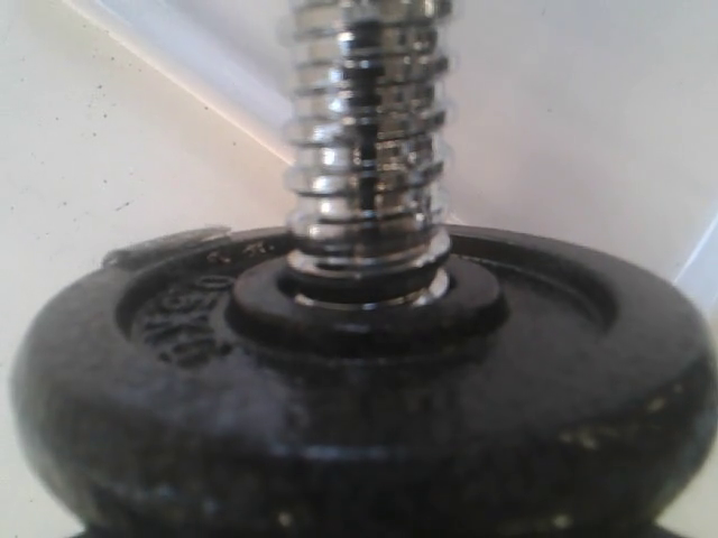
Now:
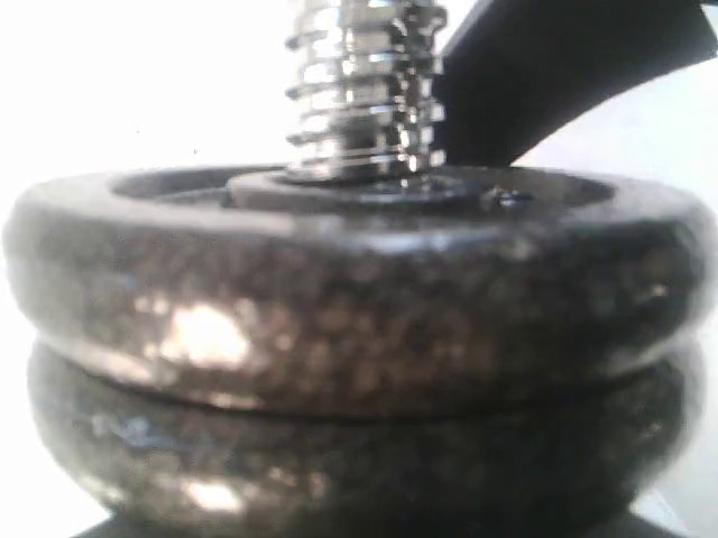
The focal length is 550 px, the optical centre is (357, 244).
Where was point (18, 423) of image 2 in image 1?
out of view
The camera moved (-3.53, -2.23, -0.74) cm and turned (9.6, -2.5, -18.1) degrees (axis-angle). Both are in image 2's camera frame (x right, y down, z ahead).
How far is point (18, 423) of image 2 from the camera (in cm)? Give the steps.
Same point in image 1: out of view, so can't triangulate
Estimated depth ~ 17.5 cm
